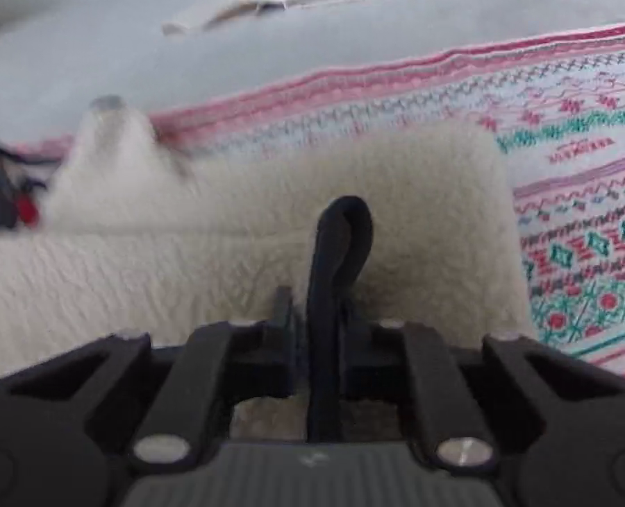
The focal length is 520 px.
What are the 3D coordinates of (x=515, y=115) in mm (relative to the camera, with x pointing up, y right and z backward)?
(78, 119, -278)

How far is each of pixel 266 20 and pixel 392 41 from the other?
0.189 m

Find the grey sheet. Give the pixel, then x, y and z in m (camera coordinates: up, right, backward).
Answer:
[96,58], at (0.253, -0.290, -0.612)

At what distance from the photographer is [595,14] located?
0.376 metres

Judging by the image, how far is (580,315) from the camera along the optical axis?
167mm

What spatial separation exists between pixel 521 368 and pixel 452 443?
2.3 cm

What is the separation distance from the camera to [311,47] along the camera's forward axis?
0.437m

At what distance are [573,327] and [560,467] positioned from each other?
0.417 feet

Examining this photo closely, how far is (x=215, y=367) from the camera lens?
0.083m

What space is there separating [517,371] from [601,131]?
22.2cm

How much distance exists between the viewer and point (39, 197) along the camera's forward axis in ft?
0.948

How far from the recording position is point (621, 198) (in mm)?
205

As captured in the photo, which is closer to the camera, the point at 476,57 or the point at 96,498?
the point at 96,498

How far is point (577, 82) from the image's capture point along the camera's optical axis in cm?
29.2

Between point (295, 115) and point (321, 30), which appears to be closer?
point (295, 115)

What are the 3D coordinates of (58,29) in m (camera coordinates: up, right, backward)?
(0.444, -0.525, -0.894)

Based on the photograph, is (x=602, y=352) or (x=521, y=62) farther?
(x=521, y=62)

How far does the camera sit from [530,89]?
29.8cm
